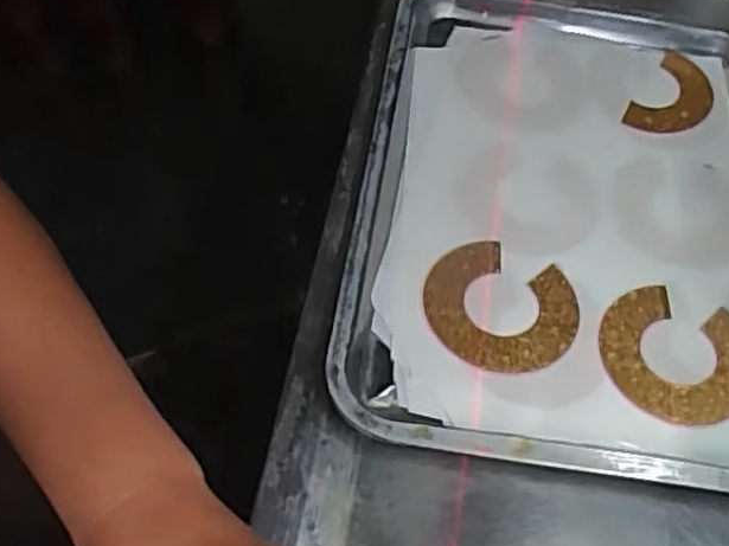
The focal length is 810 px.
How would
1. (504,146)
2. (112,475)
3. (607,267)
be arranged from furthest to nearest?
(504,146) → (607,267) → (112,475)

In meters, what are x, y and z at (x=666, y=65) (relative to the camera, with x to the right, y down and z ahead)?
(0.214, -0.146, 0.558)

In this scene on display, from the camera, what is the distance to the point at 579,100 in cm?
53.9

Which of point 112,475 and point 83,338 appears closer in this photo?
point 112,475

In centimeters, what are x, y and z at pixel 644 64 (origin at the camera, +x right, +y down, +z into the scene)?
(19.7, -14.6, 55.7)

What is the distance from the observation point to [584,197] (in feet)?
1.612

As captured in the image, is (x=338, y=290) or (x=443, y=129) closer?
(x=338, y=290)

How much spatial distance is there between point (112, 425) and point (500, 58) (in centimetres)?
37.9

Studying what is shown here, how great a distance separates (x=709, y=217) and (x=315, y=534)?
0.985 ft

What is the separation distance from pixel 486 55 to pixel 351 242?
0.673ft

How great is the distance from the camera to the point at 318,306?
16.83 inches

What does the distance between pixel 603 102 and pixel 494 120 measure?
7.9cm

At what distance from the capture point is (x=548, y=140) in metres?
0.513

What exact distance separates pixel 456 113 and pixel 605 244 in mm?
134

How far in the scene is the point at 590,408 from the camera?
1.321ft

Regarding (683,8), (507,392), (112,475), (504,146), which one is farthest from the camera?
(683,8)

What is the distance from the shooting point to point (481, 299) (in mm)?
438

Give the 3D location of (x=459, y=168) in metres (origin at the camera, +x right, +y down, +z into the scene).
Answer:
(0.060, -0.064, 0.498)

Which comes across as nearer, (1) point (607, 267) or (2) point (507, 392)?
(2) point (507, 392)

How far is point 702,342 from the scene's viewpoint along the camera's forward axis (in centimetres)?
43.0

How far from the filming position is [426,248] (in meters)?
0.465

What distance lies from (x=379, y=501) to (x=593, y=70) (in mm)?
342

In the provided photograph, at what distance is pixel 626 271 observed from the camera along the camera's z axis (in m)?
0.457
